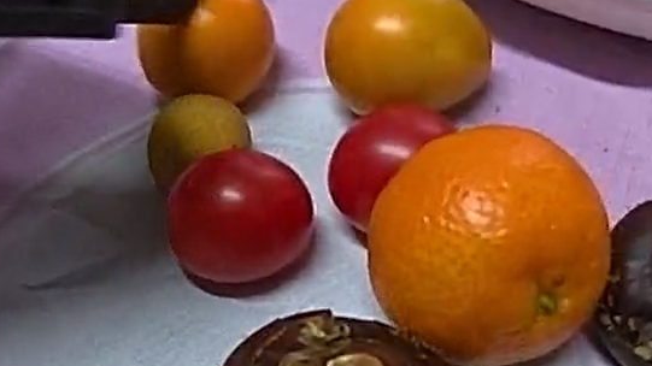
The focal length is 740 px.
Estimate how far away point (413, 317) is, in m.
0.13
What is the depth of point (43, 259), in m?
0.17
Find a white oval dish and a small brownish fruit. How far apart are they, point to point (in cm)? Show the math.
White oval dish: at (646, 7), depth ≈ 16.9 cm
Small brownish fruit: at (197, 136), depth ≈ 16.7 cm
Offset in the image plane ≈ 11.4 cm
Depth offset = 16.9 − 16.7 = 0.2 cm
Distance = √(offset in the image plane² + depth offset²) = √(11.4² + 0.2²) = 11.4 cm
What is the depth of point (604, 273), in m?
0.13
